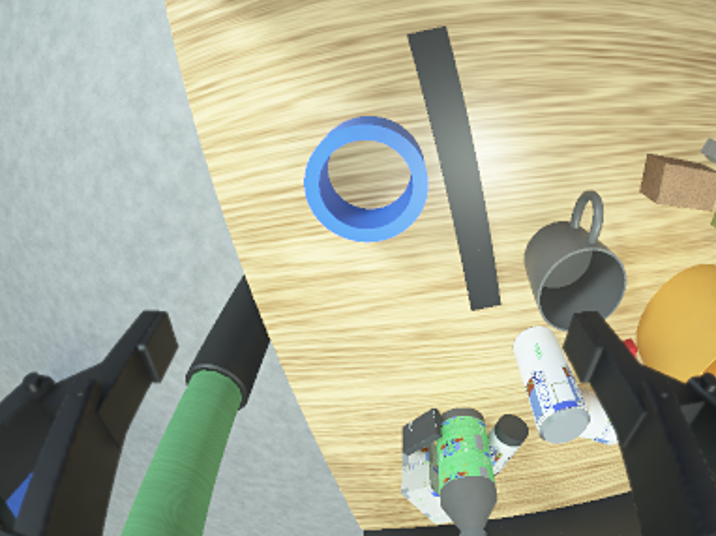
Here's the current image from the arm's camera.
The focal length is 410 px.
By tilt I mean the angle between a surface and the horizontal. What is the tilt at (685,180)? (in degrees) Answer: 0
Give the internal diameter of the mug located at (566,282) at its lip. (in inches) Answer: 3.3
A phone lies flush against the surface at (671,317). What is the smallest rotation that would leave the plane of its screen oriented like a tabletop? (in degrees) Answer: 86
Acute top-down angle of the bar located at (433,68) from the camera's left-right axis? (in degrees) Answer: 73
